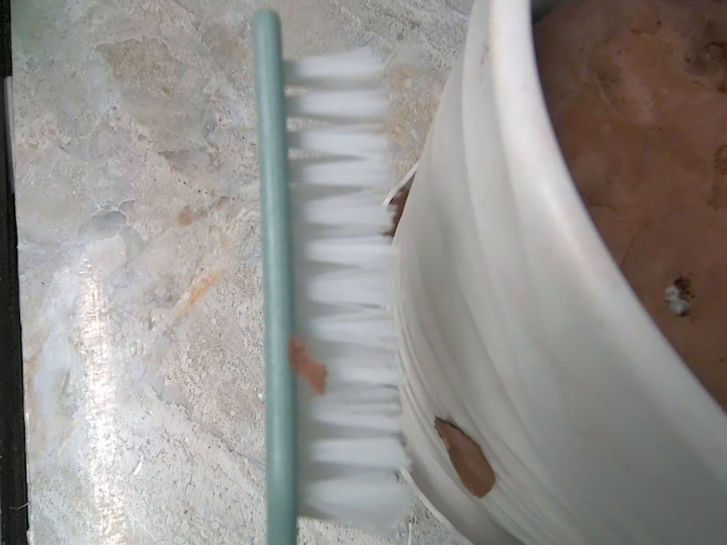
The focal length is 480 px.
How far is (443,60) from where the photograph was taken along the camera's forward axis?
302 millimetres

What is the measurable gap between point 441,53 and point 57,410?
0.925 feet

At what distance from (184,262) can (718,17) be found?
0.695 ft

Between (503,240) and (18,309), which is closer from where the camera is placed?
(503,240)

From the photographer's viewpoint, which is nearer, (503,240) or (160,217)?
(503,240)

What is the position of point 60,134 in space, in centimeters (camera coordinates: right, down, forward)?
(-17.2, -7.4, 24.7)

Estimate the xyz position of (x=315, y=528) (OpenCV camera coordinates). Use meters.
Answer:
(-0.023, 0.112, 0.220)

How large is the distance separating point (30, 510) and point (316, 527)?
136 millimetres

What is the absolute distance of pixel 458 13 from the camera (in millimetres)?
310

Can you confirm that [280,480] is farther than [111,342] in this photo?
No

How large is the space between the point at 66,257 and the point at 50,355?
48mm

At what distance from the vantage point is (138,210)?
0.240m

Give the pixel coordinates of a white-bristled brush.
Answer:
(346, 282)

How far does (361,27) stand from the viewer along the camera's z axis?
299mm

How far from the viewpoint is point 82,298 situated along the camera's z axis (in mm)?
222

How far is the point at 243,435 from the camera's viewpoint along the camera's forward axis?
0.730 ft

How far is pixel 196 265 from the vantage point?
0.776ft

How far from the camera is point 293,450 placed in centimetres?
7.4
